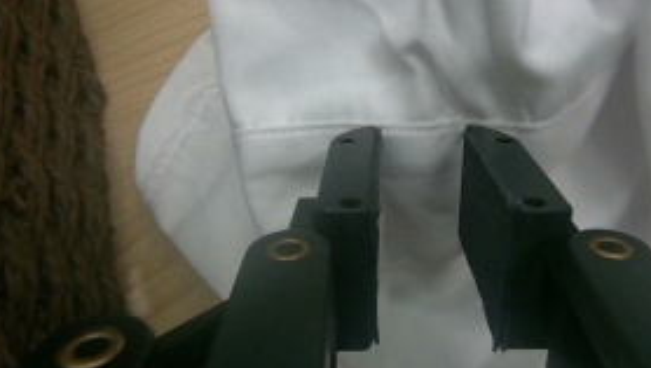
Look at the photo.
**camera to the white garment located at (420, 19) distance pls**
Roughly 4.4 inches.

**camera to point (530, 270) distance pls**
Roughly 2.9 inches.

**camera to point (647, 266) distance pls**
Roughly 2.5 inches.

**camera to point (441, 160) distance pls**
Roughly 4.5 inches.

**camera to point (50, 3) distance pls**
Roughly 7.1 inches.

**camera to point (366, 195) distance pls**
Roughly 3.3 inches.

